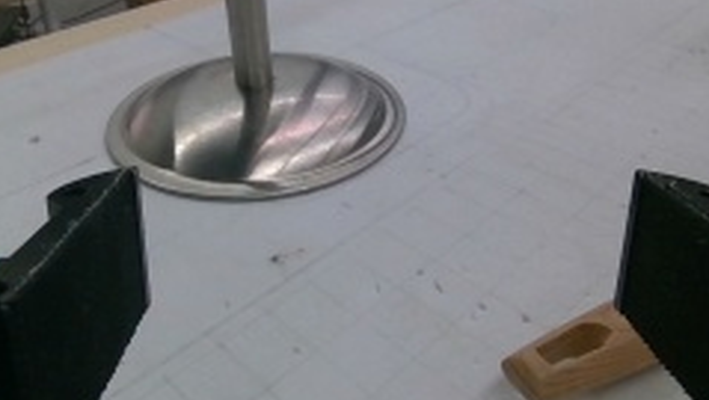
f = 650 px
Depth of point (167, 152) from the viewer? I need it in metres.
about 0.286 metres
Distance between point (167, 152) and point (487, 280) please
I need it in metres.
about 0.151 metres
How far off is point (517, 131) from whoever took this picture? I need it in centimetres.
about 31.5 centimetres
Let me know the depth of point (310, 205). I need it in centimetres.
about 26.7 centimetres
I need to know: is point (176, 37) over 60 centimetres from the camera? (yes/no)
no
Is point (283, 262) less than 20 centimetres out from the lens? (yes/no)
no
